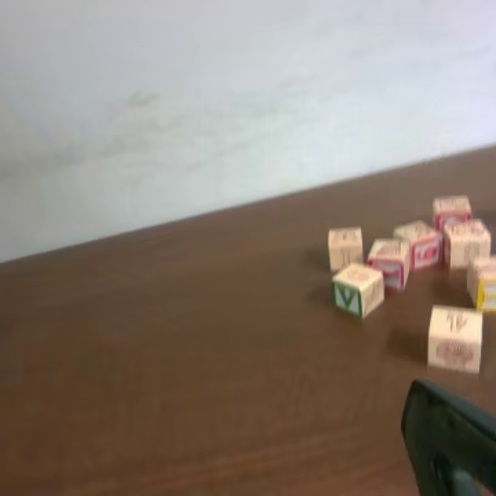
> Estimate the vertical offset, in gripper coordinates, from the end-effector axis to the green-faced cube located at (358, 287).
Go 4.4 in down.
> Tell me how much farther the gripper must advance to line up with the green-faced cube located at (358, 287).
9.4 in in the pointing direction.
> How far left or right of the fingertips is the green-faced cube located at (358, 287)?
I'd say 5.4 in right.
